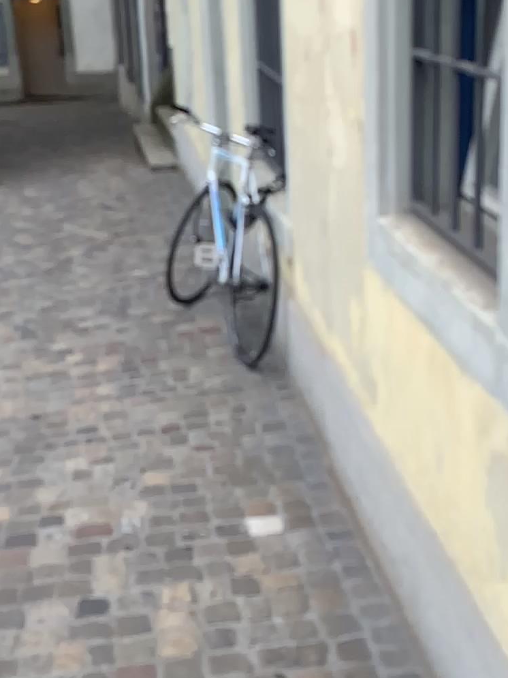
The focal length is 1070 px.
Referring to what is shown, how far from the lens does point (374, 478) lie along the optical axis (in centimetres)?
288

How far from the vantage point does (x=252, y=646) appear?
259 centimetres

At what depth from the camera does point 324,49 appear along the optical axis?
11.6ft

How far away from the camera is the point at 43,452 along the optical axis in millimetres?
3787

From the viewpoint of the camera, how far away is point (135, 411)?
4069mm

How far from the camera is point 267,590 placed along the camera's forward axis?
9.28 ft

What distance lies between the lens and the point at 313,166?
373 centimetres

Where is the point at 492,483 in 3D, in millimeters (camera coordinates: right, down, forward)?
(424, 255, 1931)

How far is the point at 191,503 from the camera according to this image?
332 cm

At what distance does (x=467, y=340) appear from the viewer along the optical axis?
2.03 meters

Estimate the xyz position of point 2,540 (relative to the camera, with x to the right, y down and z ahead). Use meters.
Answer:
(-0.75, 0.60, 3.19)

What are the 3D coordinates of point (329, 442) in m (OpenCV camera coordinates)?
(0.25, 0.34, 3.61)
